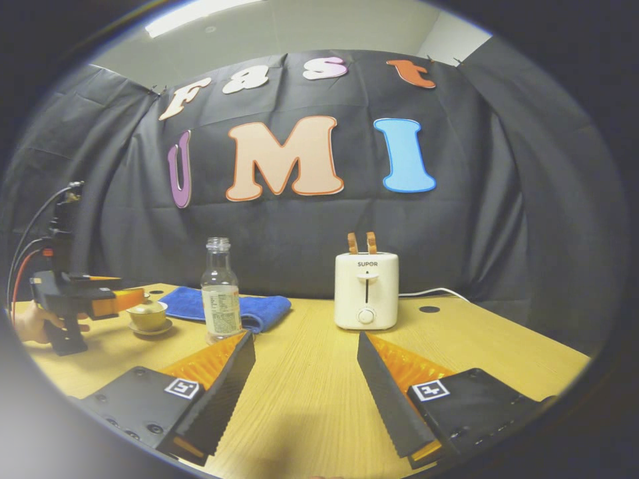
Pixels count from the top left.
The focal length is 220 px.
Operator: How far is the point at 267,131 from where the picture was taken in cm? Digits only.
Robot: 61.6
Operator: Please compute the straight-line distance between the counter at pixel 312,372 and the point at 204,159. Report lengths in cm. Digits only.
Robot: 80.9
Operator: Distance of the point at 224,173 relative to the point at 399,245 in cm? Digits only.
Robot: 62.9
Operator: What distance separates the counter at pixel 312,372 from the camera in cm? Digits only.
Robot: 24.9
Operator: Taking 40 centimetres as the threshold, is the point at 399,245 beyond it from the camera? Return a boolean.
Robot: True
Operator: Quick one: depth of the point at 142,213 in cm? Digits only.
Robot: 67.1
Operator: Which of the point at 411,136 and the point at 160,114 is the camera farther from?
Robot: point at 160,114
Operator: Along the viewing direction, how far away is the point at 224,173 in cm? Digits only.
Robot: 64.9
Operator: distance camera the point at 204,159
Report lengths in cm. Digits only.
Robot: 65.7
